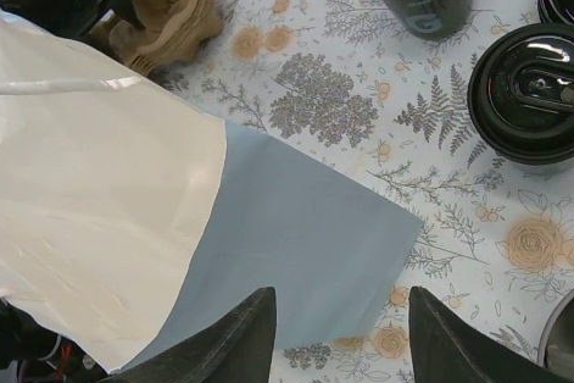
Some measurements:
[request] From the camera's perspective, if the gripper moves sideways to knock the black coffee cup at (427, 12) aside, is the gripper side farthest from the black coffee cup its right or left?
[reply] left
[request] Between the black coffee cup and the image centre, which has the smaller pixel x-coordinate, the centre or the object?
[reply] the centre
